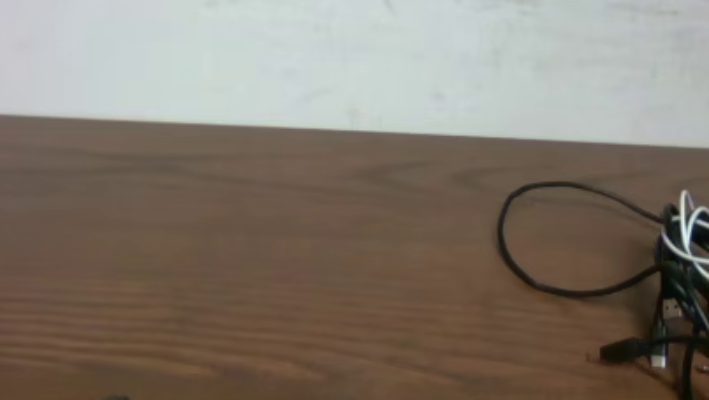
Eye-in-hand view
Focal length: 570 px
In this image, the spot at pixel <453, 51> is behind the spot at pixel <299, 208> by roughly 9.0 cm.
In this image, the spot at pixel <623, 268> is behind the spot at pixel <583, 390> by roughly 9.9 cm.
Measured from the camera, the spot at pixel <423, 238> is 44.1 cm away.
